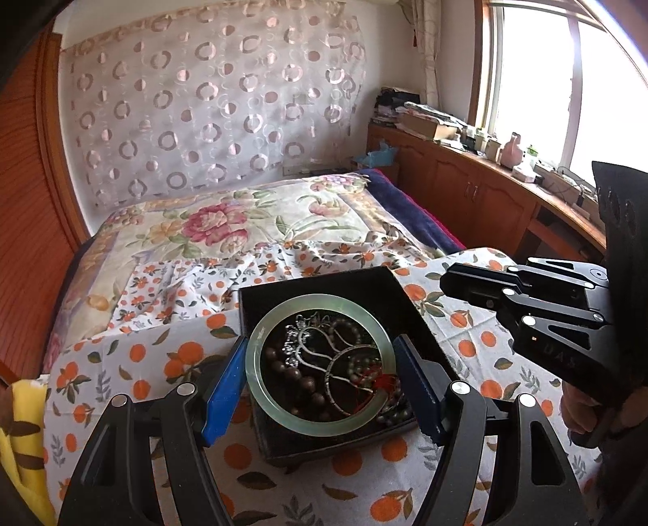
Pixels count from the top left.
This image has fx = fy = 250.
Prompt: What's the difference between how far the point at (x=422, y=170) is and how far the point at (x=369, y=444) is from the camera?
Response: About 1.3m further away.

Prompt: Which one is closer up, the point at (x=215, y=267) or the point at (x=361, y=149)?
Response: The point at (x=215, y=267) is closer.

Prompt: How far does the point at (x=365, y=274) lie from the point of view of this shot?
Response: Approximately 0.2m.

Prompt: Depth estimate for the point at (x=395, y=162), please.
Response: Roughly 1.7m from the viewpoint.

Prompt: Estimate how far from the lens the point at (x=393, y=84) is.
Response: I'd estimate 1.6m.

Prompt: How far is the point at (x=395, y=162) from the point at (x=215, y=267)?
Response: roughly 1.5m

